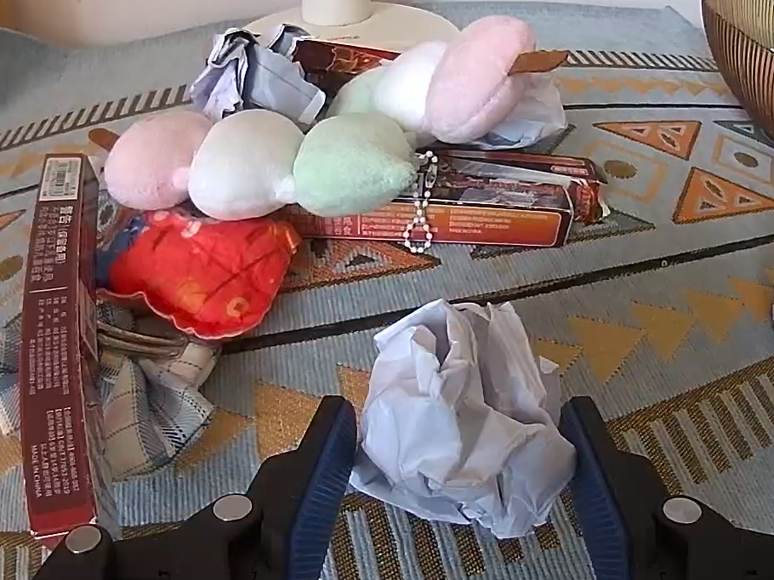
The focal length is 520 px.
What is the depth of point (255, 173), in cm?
15.7
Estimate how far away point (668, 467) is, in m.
0.142
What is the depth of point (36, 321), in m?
0.114
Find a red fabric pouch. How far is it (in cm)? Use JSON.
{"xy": [198, 272], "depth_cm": 15.5}
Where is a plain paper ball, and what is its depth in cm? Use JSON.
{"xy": [462, 417], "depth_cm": 9.7}
